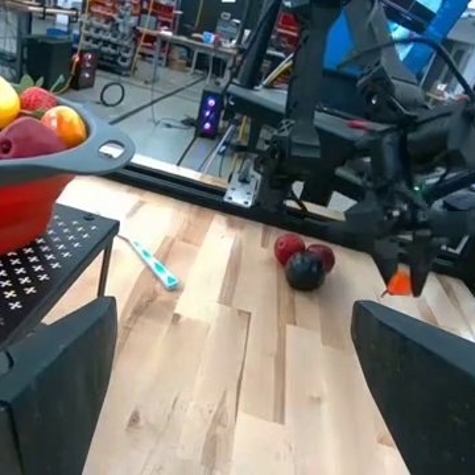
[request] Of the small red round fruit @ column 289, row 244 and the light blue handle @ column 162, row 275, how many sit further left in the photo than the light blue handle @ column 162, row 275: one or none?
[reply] None
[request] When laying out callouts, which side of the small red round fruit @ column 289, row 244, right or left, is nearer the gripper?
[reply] Left
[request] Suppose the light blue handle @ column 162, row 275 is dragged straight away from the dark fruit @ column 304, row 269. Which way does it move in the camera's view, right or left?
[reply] Left
